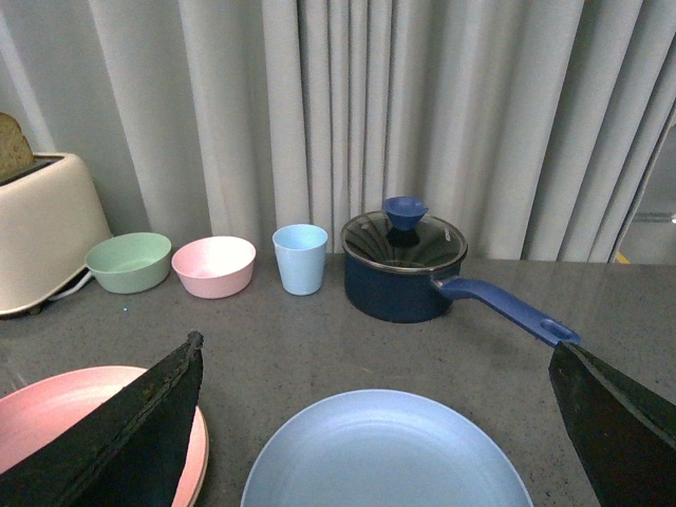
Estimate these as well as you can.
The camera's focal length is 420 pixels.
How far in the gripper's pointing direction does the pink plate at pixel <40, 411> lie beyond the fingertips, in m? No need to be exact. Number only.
0.20

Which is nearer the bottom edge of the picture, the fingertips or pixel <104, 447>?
pixel <104, 447>

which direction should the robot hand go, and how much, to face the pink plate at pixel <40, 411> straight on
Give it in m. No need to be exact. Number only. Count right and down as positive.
(-0.30, 0.26)

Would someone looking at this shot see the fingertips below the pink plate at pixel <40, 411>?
no

